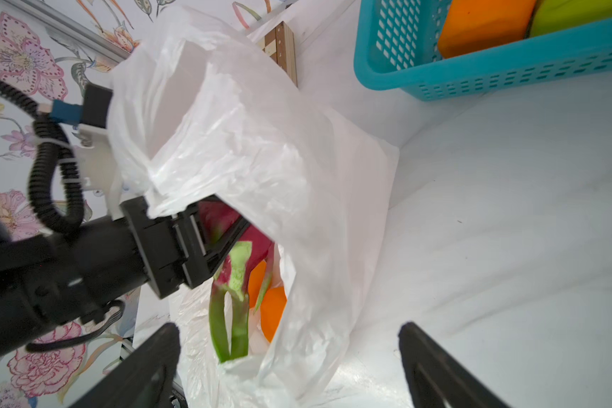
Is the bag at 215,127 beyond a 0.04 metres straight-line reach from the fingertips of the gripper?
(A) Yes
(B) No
A
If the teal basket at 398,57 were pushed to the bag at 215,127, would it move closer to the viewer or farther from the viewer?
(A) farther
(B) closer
B
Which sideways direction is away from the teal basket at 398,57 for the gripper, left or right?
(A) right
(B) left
B
